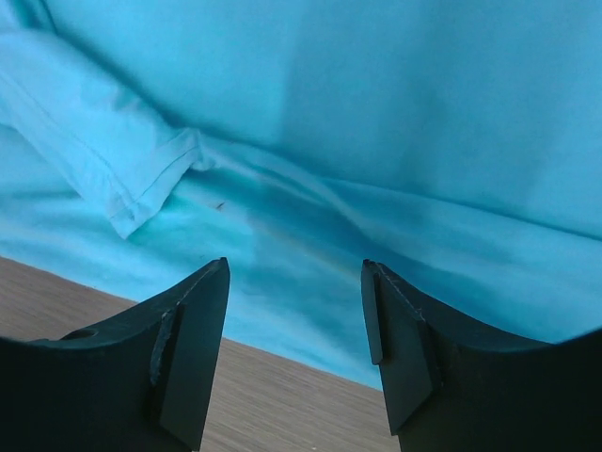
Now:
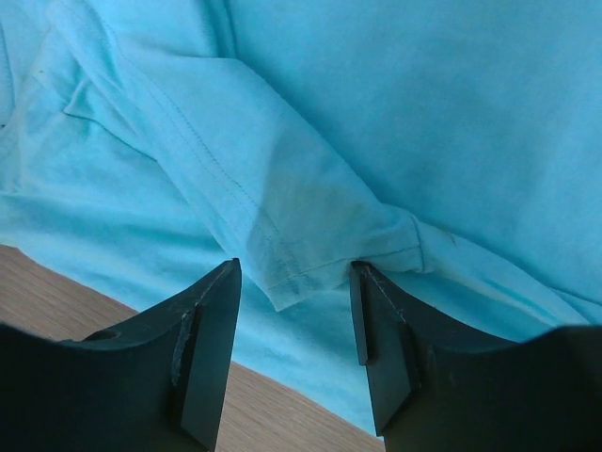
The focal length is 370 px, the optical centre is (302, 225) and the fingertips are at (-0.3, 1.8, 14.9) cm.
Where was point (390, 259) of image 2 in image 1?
[175, 164]
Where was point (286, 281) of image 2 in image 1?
[123, 210]
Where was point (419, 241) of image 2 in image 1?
[196, 144]
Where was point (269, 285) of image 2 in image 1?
[110, 215]
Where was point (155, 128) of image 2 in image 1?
[8, 101]
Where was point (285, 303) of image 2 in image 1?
[127, 228]
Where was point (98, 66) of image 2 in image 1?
out of view
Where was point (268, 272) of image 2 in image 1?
[109, 204]
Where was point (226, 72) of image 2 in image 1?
[34, 40]
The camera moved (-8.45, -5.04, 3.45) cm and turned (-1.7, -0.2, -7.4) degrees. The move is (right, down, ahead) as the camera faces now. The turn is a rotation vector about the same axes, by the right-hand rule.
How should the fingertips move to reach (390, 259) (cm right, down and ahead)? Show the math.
In image 1: (175, 164)
Lens distortion: small
Corrected for the turn = (175, 164) rotated by (1.7, 0.2, 7.4) degrees = (185, 137)
Parallax in x = 185 - 390 = -205 px
Pixels from centre = 185 - 302 = -117 px
Depth = (focal length * move right - pixels from centre * move ahead) / parallax = (370 * (-8.45) - (-117) * 3.45) / (-205) = (-3126.5 - (-403.65)) / (-205) = -2722.85 / (-205) = 13.3 cm
Right of the camera = (x - centre x) * depth / focal length = (390 - 302) * 13.3 / 370 = 3.2 cm
Down from the camera = (y - centre y) * depth / focal length = (259 - 225) * 13.3 / 370 = 1.2 cm
Offset = (right, down, depth) - fingertips = (3.2, 1.2, 13.3) - (-0.3, 1.8, 14.9) = (3.5, -0.6, -1.6) cm
Between the fingers? maybe
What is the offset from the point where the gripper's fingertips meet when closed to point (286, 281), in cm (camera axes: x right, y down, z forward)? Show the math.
In image 1: (123, 210)
Lens distortion: small
Corrected for the turn = (123, 210) rotated by (1.7, 0.2, 7.4) degrees = (128, 176)
Parallax in x = 128 - 286 = -158 px
Pixels from centre = 128 - 302 = -174 px
Depth = (focal length * move right - pixels from centre * move ahead) / parallax = (370 * (-8.45) - (-174) * 3.45) / (-158) = (-3126.5 - (-600.3)) / (-158) = -2526.2 / (-158) = 16.0 cm
Right of the camera = (x - centre x) * depth / focal length = (286 - 302) * 16.0 / 370 = -0.7 cm
Down from the camera = (y - centre y) * depth / focal length = (281 - 225) * 16.0 / 370 = 2.4 cm
Offset = (right, down, depth) - fingertips = (-0.7, 2.4, 16.0) - (-0.3, 1.8, 14.9) = (-0.4, 0.6, 1.1) cm
Between the fingers? maybe
